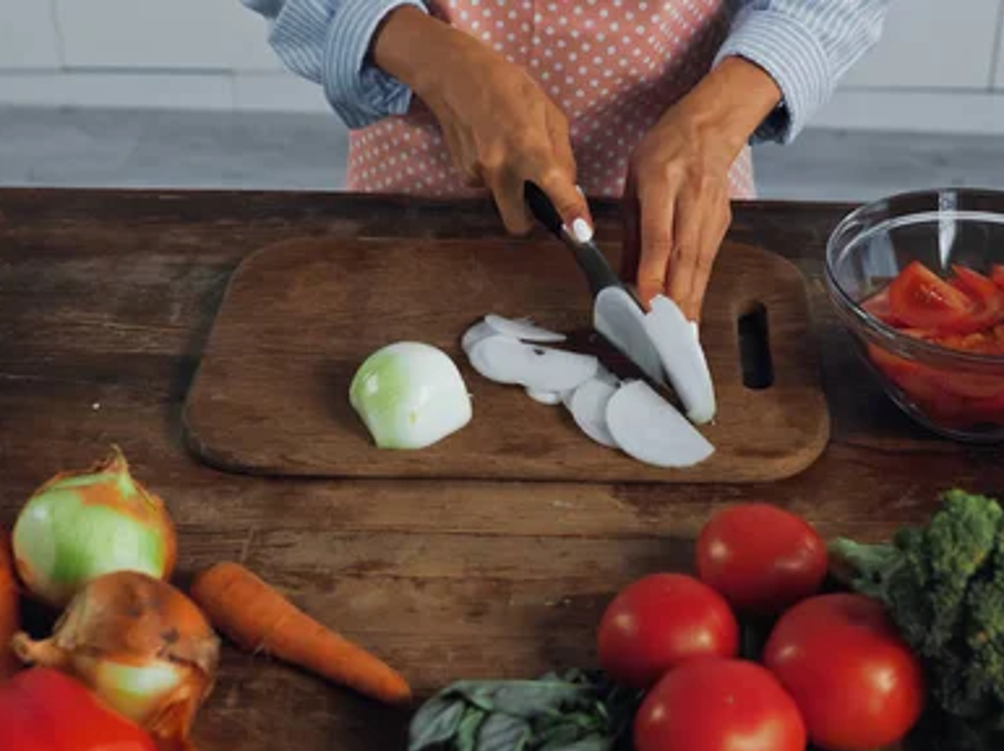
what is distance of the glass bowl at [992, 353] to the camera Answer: 4.3 feet
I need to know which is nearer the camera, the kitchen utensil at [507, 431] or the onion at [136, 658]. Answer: the onion
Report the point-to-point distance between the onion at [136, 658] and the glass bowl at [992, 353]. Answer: 1.7 feet
